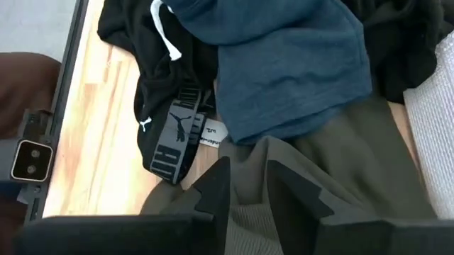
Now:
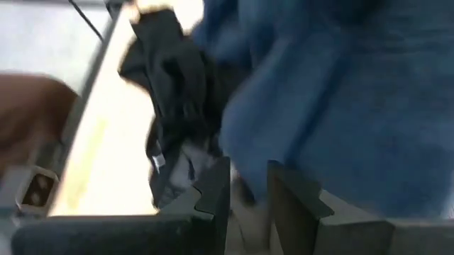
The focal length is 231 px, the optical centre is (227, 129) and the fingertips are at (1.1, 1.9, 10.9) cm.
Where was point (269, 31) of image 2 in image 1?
out of view
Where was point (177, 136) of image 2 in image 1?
[164, 97]
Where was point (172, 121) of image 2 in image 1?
[158, 82]
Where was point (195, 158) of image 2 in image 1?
[184, 118]
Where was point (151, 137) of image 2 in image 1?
[137, 99]
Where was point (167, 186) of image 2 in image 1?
[157, 150]
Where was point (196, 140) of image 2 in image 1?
[185, 100]
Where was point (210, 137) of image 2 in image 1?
[199, 96]
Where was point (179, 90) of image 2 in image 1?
[162, 47]
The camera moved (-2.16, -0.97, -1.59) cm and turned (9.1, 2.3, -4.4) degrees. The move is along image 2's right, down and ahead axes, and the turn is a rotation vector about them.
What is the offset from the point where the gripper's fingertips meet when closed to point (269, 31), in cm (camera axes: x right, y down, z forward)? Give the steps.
Same point in image 1: out of view, so can't triangulate
Depth by eye ≈ 15.2 cm
Right of the camera = (x − centre x) × depth ÷ focal length = (269 − 227) × 15.2 ÷ 231 = 2.8 cm
Down from the camera = (y − centre y) × depth ÷ focal length = (31 − 129) × 15.2 ÷ 231 = -6.4 cm
From the fingertips = (right, down, depth) − fingertips = (2.8, -6.4, 15.2) − (1.1, 1.9, 10.9) = (1.7, -8.3, 4.3) cm
If I closed now, would that point be between the fingertips? no
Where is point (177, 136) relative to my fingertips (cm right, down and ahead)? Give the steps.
Same point in image 1: (164, 97)
Lens distortion: small
With the camera's turn undone = (164, 97) rotated by (-9.1, -2.3, 4.4) degrees = (156, 129)
Shift in x = 156 − 177 = -21 px
Pixels from centre = 156 − 227 = -71 px
Depth = (focal length × move right − pixels from centre × move ahead) ÷ shift = (231 × (-2.16) − (-71) × (-1.59)) ÷ (-21) = (-498.96 − 112.89) ÷ (-21) = -611.85 ÷ (-21) = 29.1 cm
Right of the camera = (x − centre x) × depth ÷ focal length = (177 − 227) × 29.1 ÷ 231 = -6.3 cm
Down from the camera = (y − centre y) × depth ÷ focal length = (136 − 129) × 29.1 ÷ 231 = 0.9 cm
From the fingertips = (right, down, depth) − fingertips = (-6.3, 0.9, 29.1) − (1.1, 1.9, 10.9) = (-7.4, -1.0, 18.2) cm
If I closed now, would that point be between the fingertips? no
